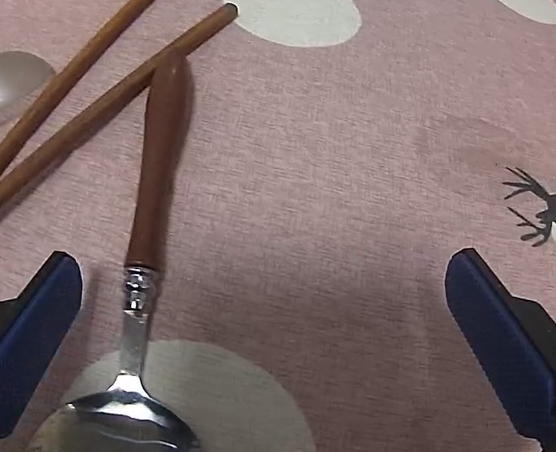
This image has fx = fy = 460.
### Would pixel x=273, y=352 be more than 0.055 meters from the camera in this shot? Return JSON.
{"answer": true}

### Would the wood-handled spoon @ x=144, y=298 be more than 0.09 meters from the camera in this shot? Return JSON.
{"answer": true}

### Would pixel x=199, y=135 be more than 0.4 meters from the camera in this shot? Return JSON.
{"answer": false}

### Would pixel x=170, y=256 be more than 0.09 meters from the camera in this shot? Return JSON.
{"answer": true}

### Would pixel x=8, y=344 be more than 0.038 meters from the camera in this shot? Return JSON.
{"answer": true}

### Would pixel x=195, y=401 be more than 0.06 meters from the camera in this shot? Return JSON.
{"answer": true}

